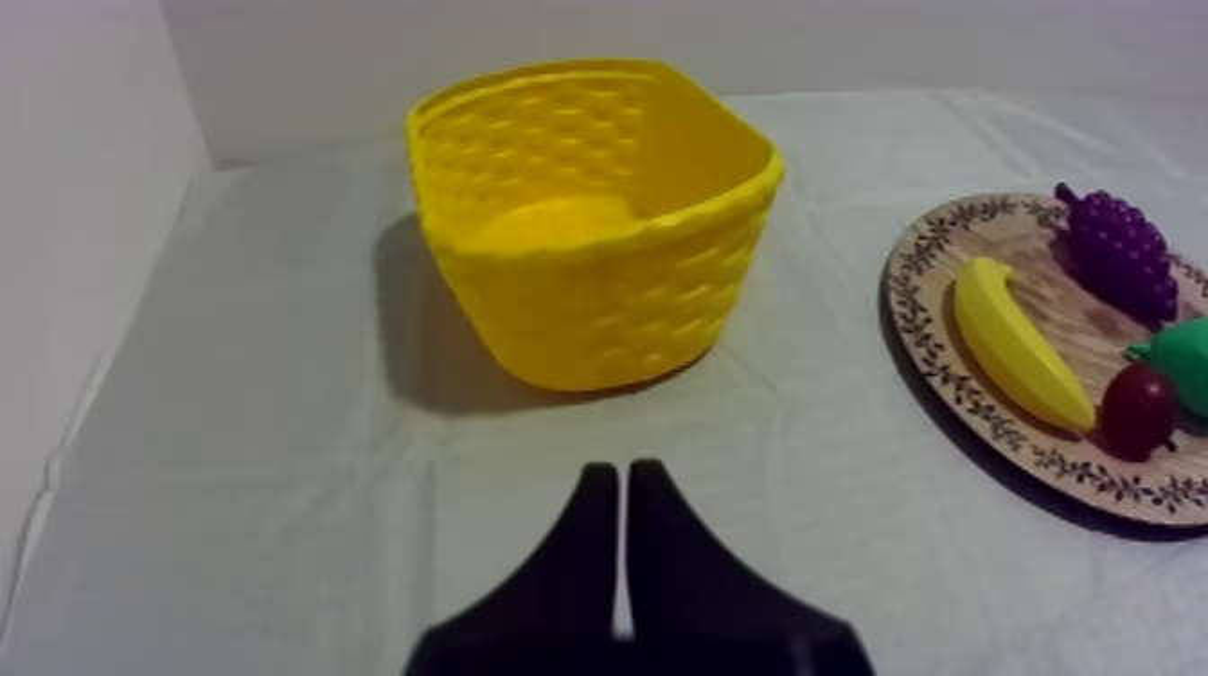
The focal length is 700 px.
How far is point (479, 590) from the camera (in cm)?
30.3
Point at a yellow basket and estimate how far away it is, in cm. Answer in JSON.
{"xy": [597, 178], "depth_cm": 52.8}
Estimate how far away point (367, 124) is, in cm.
65.3
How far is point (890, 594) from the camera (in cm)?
28.6
